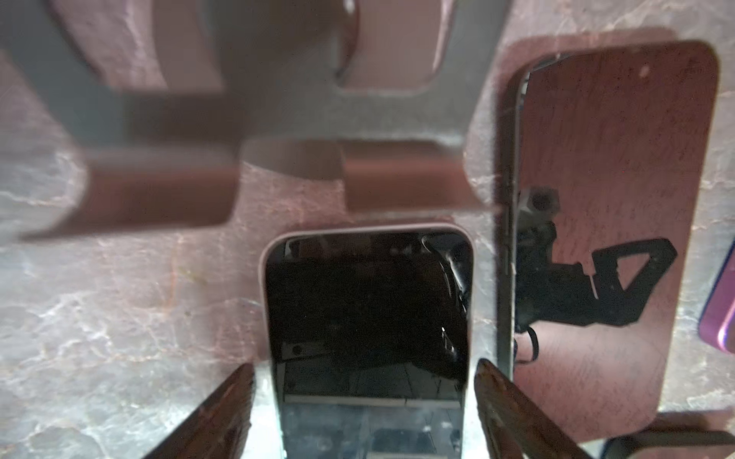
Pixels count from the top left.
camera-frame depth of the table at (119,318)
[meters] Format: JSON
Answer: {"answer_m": 0.09}
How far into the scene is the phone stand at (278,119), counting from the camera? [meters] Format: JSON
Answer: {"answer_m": 0.08}
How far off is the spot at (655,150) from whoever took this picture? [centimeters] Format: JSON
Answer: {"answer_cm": 9}
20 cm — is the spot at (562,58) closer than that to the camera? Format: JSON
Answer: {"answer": true}
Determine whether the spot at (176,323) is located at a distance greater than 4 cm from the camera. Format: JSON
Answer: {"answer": true}
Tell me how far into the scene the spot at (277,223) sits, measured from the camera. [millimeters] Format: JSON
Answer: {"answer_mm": 88}
